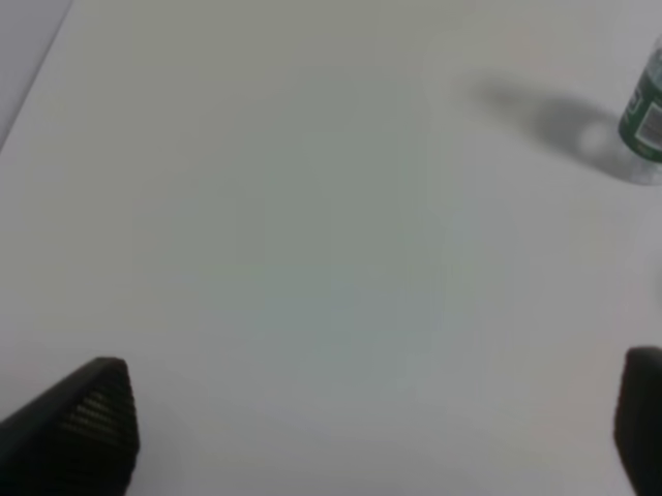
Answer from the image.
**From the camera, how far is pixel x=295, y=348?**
I'd say 34.3cm.

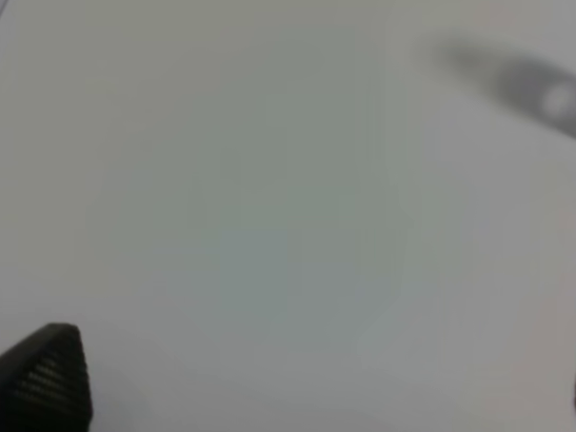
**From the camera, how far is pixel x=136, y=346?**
I'd say 33.2cm.

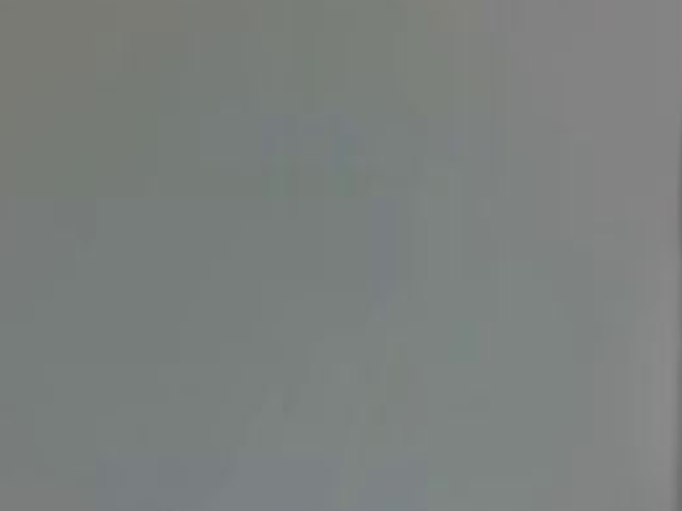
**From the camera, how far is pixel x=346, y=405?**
I'd say 51.2cm.

